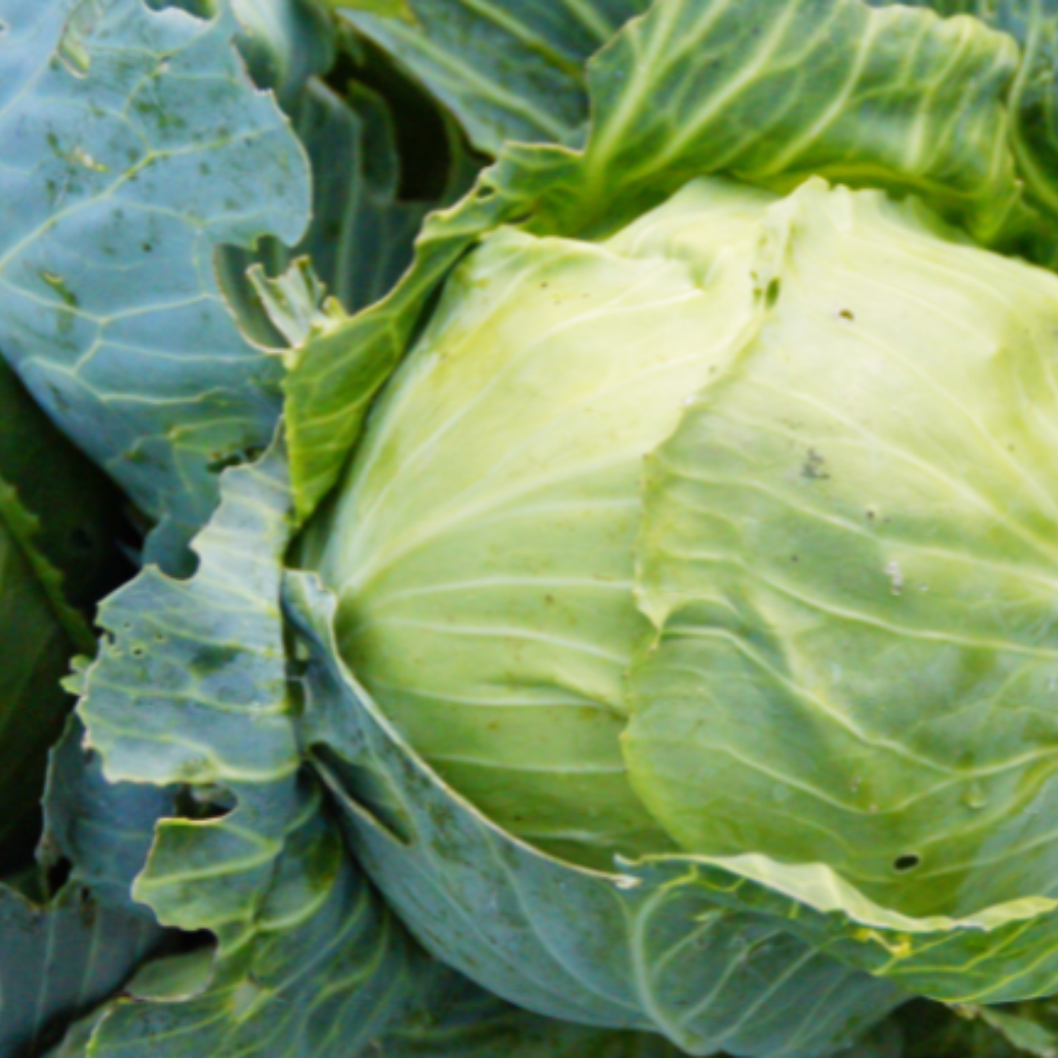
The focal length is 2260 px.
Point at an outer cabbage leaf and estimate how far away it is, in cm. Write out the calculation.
Pixel: (248, 821)
Edges: (224, 478), (287, 1051)
Size in the image = √((287 - 224)² + (1051 - 478)²) = 576 px
True size ≈ 12.5 cm
Depth = focal length × true size / size in the image = 2260 × 12.5 / 576 = 49.0 cm
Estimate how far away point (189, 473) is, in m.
0.542
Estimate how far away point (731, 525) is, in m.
0.457
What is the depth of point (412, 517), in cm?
49.2
